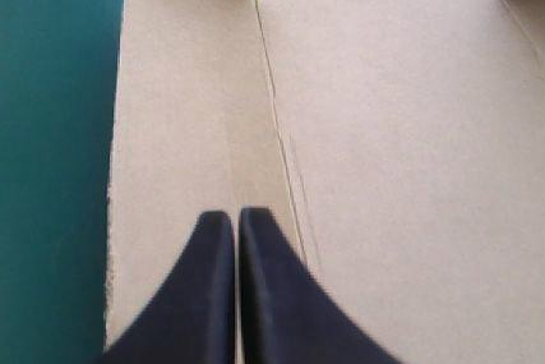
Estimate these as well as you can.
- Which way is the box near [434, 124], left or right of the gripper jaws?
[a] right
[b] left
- a
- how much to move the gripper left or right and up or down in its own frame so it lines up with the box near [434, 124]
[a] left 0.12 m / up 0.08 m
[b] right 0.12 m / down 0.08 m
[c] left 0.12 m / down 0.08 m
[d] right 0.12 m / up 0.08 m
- b
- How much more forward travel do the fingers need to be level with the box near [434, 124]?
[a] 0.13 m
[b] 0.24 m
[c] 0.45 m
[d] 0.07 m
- b
